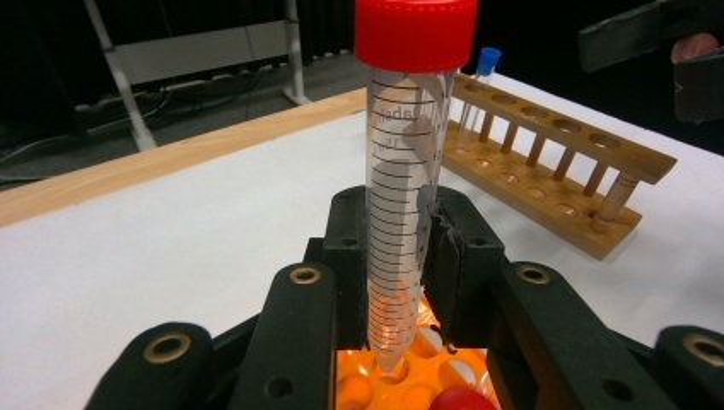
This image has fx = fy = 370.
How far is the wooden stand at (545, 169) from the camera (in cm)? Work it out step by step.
Real size ≈ 8.9 cm
Edge pixels: (527, 214), (567, 116)
Size in pixels = √((567 - 527)² + (214 - 116)²) = 106 px
Depth = focal length · real size / size in pixels = 370 · 8.9 / 106 = 31.1 cm
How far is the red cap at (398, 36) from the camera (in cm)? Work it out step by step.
Real size ≈ 1.9 cm
Edge pixels: (356, 36), (472, 36)
Size in pixels = 472 - 356 = 116 px
Depth = focal length · real size / size in pixels = 370 · 1.9 / 116 = 6.1 cm
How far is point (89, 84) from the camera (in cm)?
175.3
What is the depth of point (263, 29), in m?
1.670
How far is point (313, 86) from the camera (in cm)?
209.3
